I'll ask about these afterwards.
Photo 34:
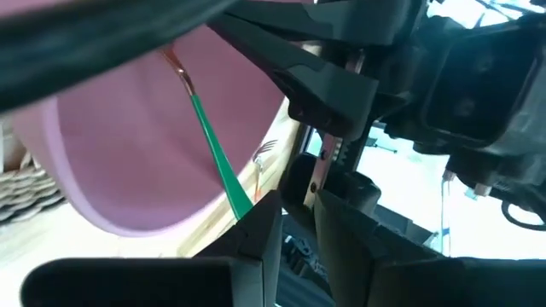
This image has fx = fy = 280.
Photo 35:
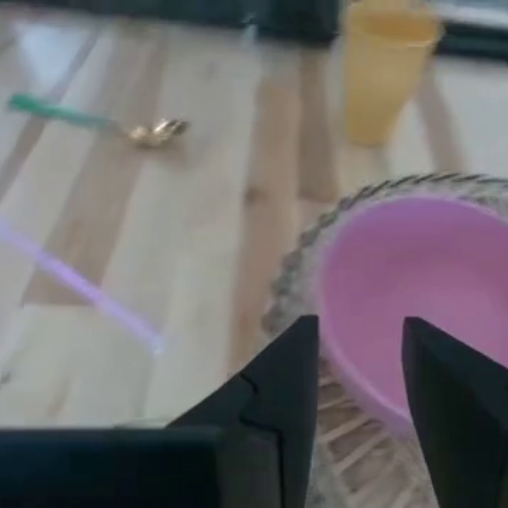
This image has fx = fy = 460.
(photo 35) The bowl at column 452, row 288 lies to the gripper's right.
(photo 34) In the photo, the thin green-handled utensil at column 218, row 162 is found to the left of the gripper.
